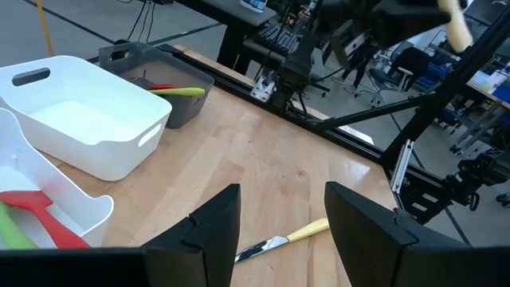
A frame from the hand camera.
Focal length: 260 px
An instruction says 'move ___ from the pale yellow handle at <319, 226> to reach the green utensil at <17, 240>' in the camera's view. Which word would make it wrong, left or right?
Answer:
right
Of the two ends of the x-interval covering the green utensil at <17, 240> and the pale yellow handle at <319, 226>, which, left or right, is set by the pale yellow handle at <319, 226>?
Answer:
right
